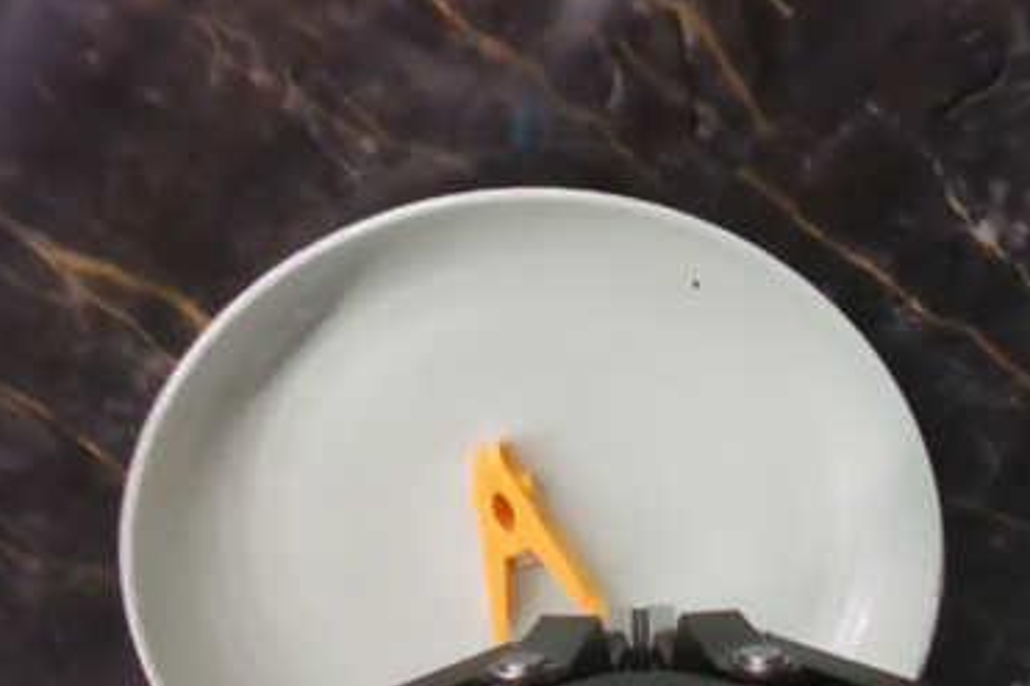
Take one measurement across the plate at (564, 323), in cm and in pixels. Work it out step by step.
Real size ≈ 18.3 cm
Opposite edges: (129, 482), (909, 414)
Apparent size = √((909 - 129)² + (482 - 414)²) = 783 px
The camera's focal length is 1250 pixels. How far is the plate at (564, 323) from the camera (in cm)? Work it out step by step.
Depth = focal length × real size / apparent size = 1250 × 18.3 / 783 = 29.2 cm
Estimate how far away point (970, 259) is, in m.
0.32
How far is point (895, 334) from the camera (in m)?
0.32
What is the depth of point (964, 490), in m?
0.33
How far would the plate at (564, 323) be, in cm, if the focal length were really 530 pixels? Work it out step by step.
Depth = focal length × real size / apparent size = 530 × 18.3 / 783 = 12.4 cm
